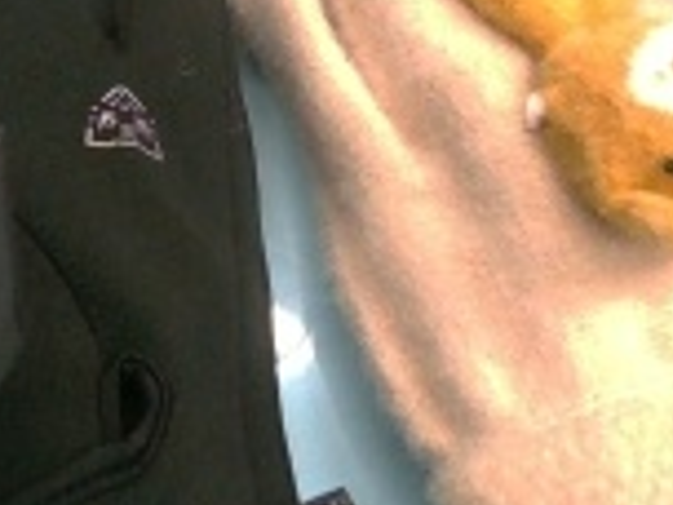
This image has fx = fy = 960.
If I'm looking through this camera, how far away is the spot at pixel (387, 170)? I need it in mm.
roughly 170 millimetres

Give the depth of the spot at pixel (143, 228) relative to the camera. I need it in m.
roughly 0.156 metres

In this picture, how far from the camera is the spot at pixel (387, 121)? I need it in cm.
roughly 17.3 centimetres

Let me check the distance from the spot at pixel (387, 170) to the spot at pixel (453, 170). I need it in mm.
roughly 12 millimetres

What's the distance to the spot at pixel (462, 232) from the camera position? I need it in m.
roughly 0.163 metres

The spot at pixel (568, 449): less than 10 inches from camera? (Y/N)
Y

